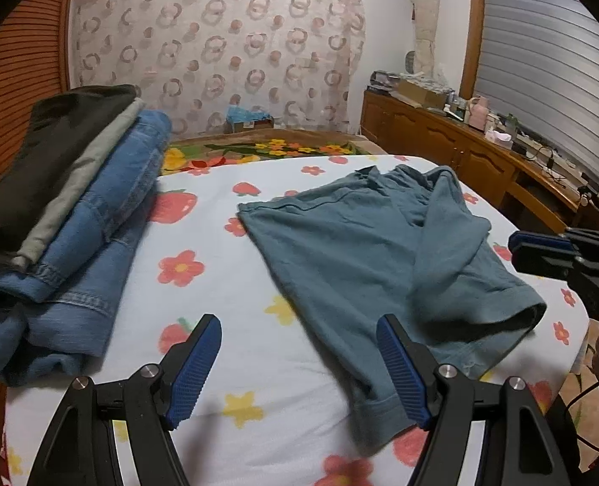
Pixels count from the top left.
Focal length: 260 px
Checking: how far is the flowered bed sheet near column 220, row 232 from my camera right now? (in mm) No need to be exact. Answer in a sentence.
The depth of the flowered bed sheet near column 220, row 232 is 258 mm.
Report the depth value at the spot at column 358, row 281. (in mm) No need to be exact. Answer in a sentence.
The depth at the spot at column 358, row 281 is 211 mm.
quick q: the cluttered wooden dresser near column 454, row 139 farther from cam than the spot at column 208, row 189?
Yes
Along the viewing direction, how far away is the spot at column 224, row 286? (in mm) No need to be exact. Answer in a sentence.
The spot at column 224, row 286 is at a depth of 205 mm.
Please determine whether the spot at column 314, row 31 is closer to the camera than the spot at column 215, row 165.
No
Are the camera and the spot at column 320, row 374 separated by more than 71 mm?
Yes
